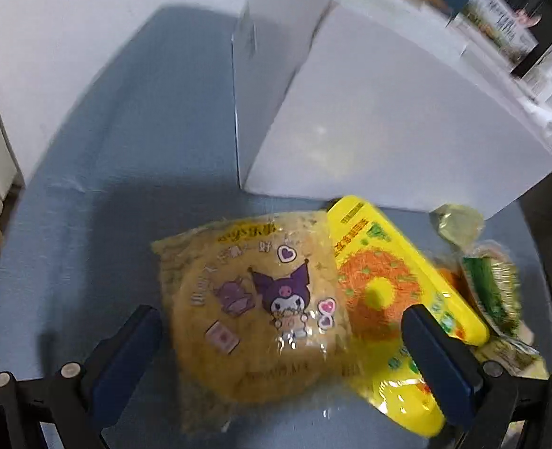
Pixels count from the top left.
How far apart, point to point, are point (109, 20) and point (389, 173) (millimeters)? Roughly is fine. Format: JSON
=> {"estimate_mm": 411}
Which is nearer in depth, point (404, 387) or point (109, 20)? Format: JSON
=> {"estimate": "point (404, 387)"}
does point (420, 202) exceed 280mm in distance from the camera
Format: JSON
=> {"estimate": false}
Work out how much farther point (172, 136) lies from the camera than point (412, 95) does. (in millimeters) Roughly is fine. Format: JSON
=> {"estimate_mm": 57}
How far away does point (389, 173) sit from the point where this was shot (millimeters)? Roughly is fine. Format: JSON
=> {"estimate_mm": 169}
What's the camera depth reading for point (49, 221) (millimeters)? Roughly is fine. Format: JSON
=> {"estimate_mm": 117}
